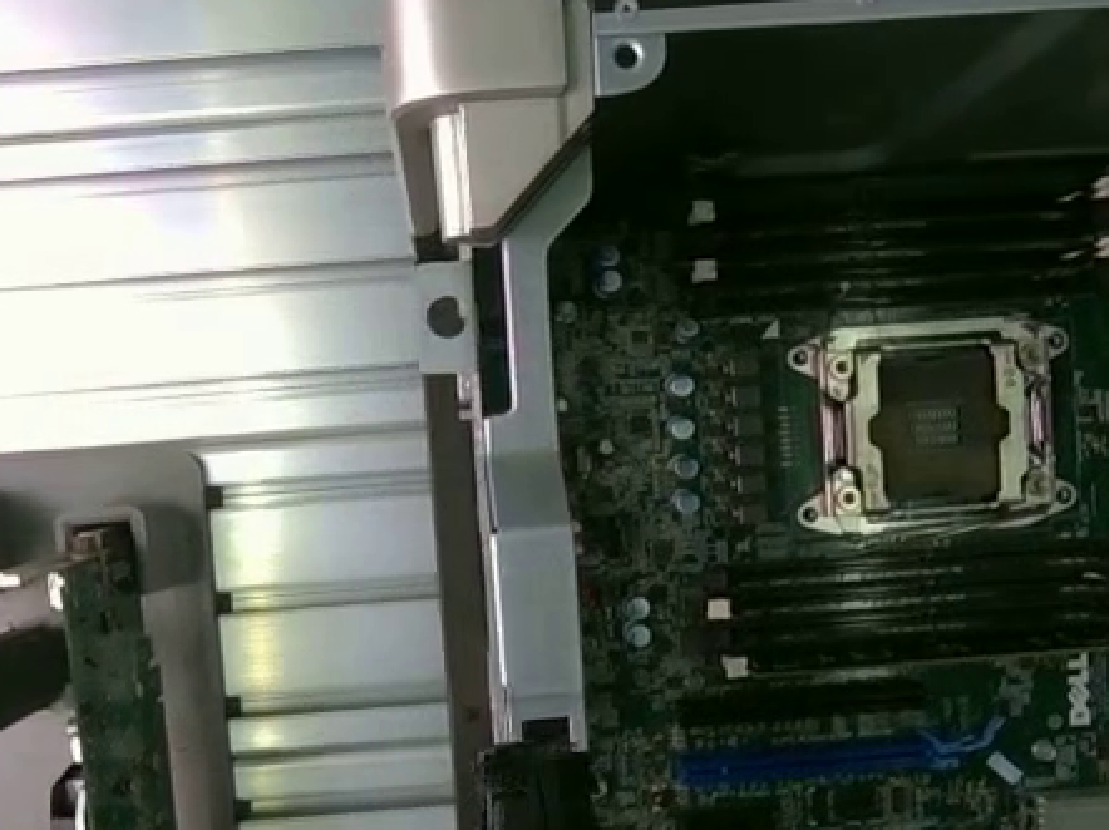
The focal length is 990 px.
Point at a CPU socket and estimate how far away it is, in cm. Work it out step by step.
Position in the image: (932, 409)
Edge pixels: (818, 433), (1051, 419)
Size in the image = √((1051 - 818)² + (433 - 419)²) = 233 px
Real size ≈ 8.4 cm
Distance = focal length · real size / size in the image = 990 · 8.4 / 233 = 35.7 cm
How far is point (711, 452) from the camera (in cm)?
35.1
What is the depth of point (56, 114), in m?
0.364
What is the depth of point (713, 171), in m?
0.336
